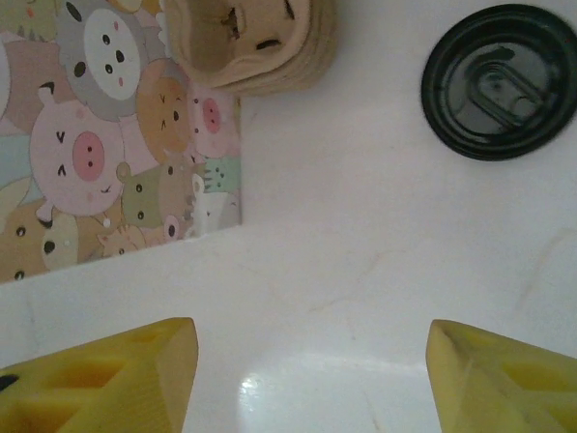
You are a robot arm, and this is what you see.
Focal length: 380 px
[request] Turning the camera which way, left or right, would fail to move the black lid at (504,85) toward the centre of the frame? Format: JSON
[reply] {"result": "left"}
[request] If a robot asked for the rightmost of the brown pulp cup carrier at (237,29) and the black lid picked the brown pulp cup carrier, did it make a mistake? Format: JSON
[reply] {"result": "yes"}
